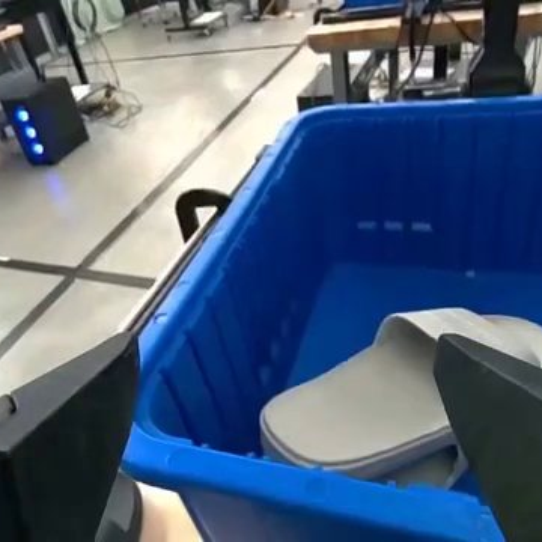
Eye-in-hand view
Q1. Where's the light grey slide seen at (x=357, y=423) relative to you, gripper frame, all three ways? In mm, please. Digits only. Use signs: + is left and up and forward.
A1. (-57, -146, 172)

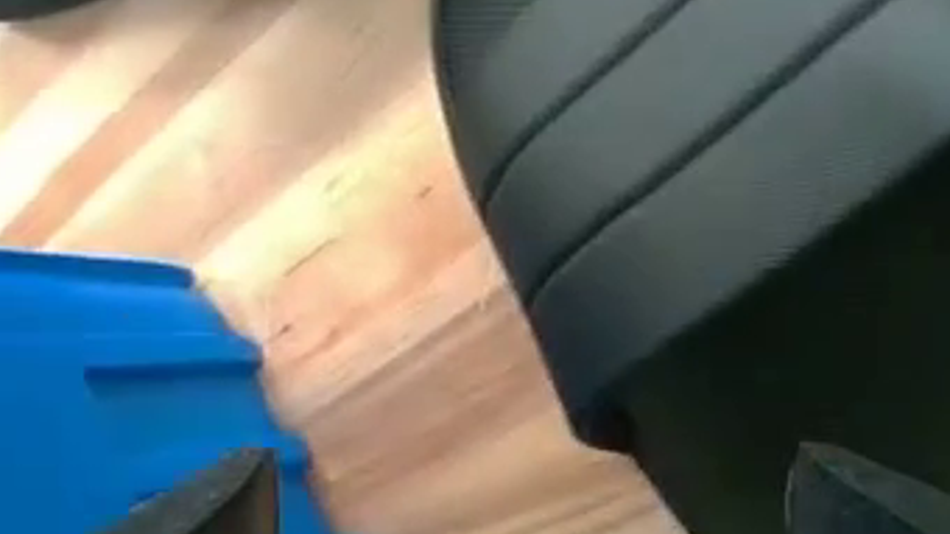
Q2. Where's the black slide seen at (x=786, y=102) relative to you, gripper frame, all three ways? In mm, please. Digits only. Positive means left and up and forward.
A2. (-40, 39, 48)

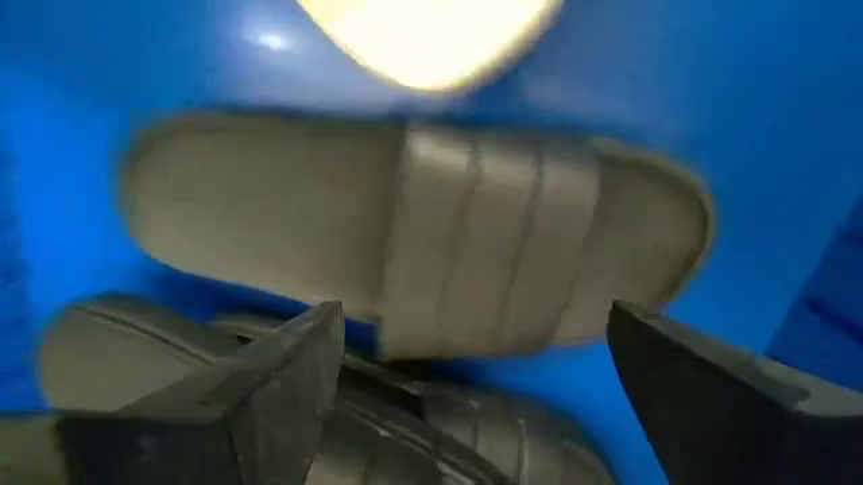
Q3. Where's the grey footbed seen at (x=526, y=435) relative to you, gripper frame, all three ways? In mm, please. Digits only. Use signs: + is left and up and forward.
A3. (-31, -103, 66)

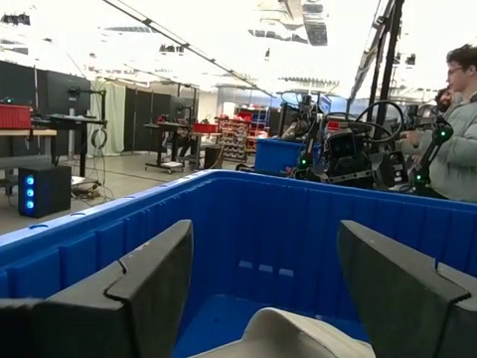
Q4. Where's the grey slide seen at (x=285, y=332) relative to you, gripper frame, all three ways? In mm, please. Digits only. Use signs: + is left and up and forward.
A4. (-25, -151, 109)

